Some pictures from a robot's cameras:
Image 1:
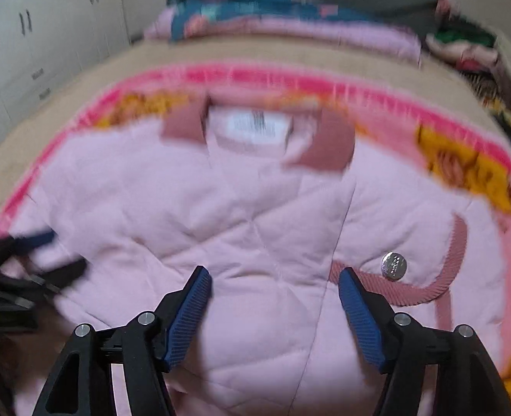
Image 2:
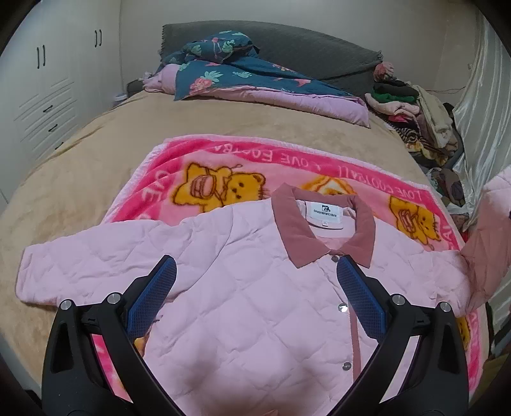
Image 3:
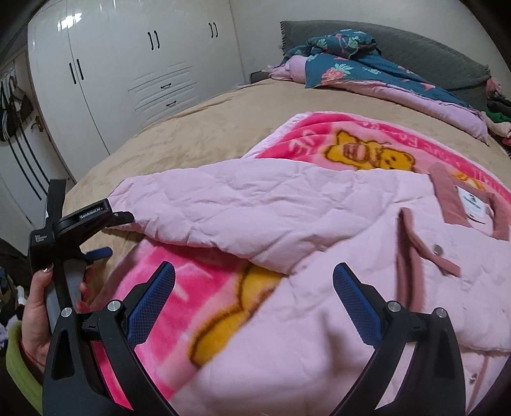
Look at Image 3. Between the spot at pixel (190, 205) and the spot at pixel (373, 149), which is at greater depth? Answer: the spot at pixel (373, 149)
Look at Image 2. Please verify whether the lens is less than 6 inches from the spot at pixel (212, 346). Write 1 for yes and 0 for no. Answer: 0
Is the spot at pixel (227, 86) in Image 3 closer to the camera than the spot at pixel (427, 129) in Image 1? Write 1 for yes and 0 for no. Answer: 0
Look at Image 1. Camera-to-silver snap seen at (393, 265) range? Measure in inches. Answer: 4.5 inches
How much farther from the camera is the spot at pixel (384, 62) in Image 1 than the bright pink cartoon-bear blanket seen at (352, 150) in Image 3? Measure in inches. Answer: 11.0 inches
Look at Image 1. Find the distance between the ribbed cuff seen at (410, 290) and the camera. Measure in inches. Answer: 4.2 inches
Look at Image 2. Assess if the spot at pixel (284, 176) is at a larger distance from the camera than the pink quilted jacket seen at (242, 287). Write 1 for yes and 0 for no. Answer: 1
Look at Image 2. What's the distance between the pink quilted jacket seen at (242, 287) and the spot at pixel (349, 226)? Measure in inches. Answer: 10.5 inches
